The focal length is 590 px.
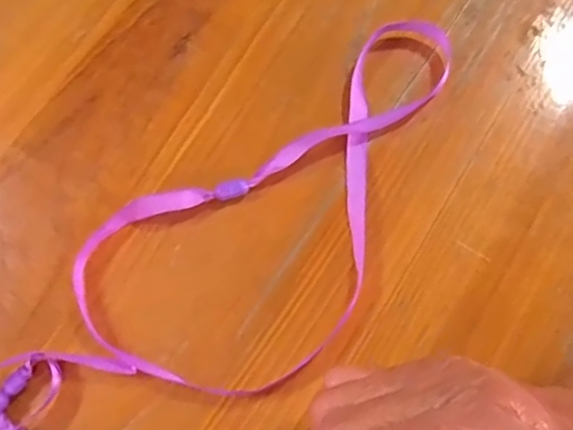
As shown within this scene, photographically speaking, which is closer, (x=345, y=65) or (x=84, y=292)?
(x=84, y=292)

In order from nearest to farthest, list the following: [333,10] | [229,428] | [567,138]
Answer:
[229,428]
[567,138]
[333,10]

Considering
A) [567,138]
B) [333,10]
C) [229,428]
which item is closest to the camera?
[229,428]

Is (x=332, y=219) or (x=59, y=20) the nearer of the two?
(x=332, y=219)

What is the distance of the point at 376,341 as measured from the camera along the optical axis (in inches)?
10.63

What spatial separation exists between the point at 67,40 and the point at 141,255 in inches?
5.19

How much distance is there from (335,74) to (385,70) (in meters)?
0.03

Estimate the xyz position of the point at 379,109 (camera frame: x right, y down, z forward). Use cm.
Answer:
(4.9, -5.5, 30.7)

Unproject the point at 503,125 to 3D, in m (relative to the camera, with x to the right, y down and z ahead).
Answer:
(0.113, -0.046, 0.300)

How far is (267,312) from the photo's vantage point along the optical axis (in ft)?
0.92

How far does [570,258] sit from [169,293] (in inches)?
7.71

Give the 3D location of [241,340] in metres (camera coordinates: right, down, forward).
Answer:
(-0.020, 0.059, 0.275)

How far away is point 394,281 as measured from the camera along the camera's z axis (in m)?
0.28

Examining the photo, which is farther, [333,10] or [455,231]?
[333,10]

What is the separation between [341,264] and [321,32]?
130mm

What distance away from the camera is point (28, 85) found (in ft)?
1.07

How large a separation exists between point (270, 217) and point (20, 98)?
0.15m

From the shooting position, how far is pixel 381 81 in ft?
1.02

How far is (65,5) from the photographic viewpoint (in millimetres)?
340

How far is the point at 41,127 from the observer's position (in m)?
0.32

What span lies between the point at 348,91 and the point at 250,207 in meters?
0.08

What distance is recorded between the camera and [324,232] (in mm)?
289

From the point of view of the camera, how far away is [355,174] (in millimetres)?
294
